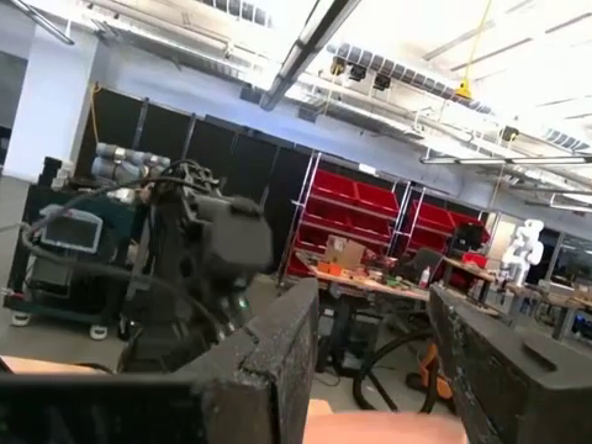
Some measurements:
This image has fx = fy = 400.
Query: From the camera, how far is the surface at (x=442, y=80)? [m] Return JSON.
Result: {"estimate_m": 3.78}
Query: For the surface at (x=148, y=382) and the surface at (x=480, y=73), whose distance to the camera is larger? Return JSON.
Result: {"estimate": "surface at (x=480, y=73)"}
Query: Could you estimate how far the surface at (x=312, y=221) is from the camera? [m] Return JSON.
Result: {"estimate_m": 4.29}
